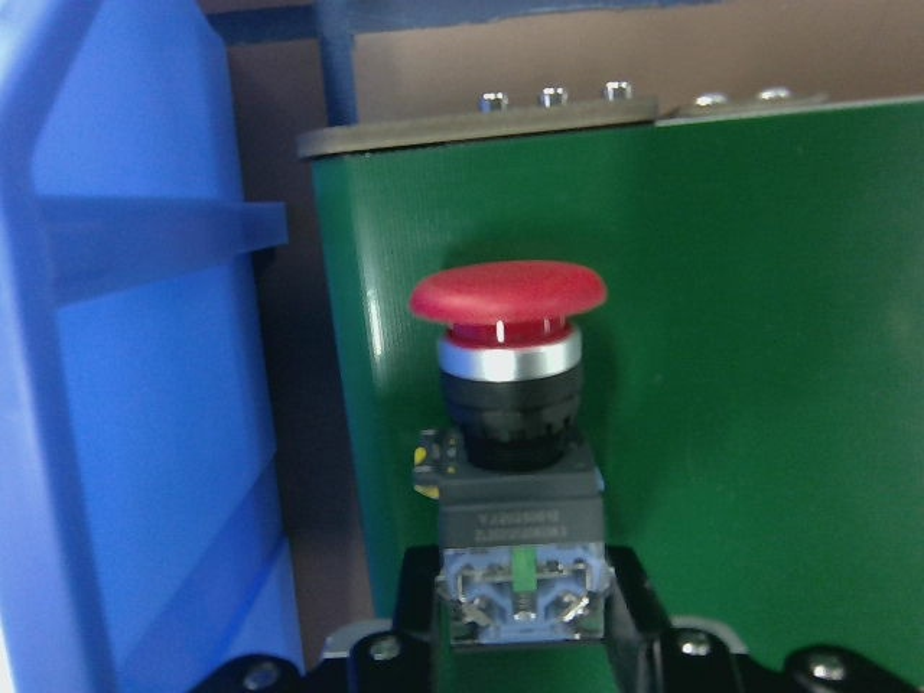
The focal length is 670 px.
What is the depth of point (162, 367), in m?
0.138
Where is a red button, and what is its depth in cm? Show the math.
Location: (511, 303)
Opposite edges: (410, 307), (604, 299)
Span in the image = √((604 - 410)² + (307 - 299)²) = 194 px
True span ≈ 3.9 cm
Distance from the camera = focal length · true span / span in the image = 670 · 3.9 / 194 = 13.5 cm
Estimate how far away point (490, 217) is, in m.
0.151
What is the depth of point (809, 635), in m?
0.171
